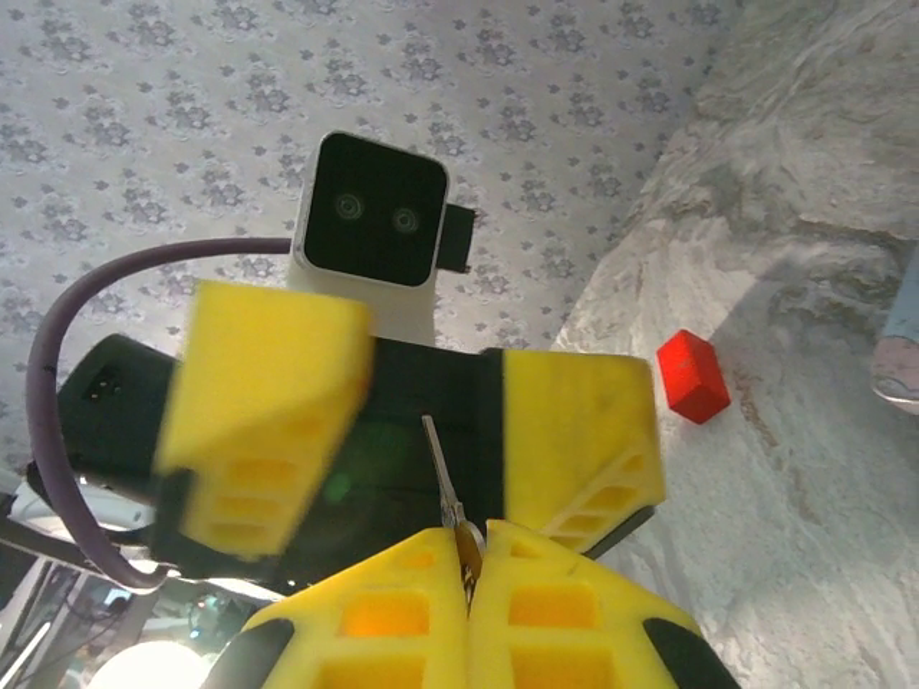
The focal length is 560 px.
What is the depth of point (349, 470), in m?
0.145
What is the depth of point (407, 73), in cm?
61.5
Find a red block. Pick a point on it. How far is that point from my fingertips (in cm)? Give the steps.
Where the fingertips would meet: pixel (468, 556), depth ≈ 9.4 cm
Red block: pixel (687, 359), depth ≈ 38.6 cm
Forward = object depth − fingertip depth = 38.6 − 9.4 = 29.2 cm
Right of the fingertips ≈ 15.4 cm
Down from the fingertips ≈ -2.5 cm
Distance = √(forward² + right² + down²) = √(29.2² + 15.4² + (-2.5)²) = 33.1 cm
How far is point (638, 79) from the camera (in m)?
0.655
